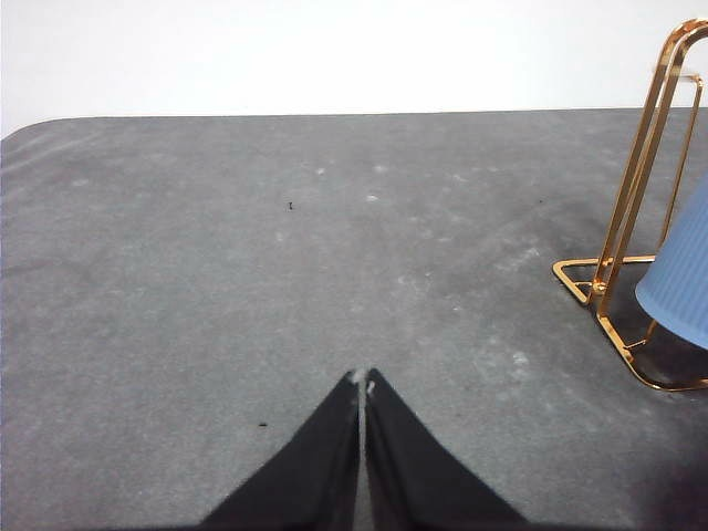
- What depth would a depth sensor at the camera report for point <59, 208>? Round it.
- 45 centimeters
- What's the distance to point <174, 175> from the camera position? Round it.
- 51 centimeters
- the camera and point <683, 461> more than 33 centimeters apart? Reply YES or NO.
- NO
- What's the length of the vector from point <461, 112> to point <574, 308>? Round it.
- 44 centimeters
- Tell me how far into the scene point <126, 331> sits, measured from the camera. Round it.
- 31 centimeters
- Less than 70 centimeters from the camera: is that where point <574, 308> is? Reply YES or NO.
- YES
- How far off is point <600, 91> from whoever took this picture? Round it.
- 72 centimeters
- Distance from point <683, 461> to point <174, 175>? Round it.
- 48 centimeters
